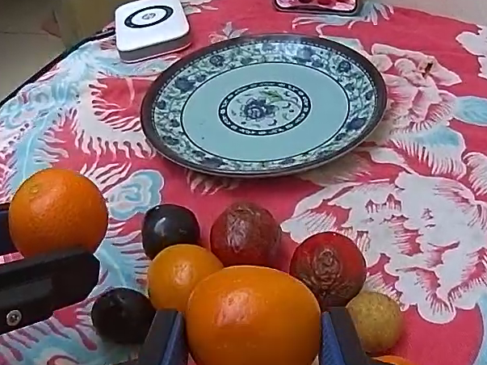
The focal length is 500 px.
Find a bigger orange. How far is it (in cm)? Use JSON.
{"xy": [252, 320], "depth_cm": 11.1}
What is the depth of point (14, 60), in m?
1.620
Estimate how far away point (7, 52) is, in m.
1.684
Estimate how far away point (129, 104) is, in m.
0.329
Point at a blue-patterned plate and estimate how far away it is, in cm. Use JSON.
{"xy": [261, 105], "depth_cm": 30.7}
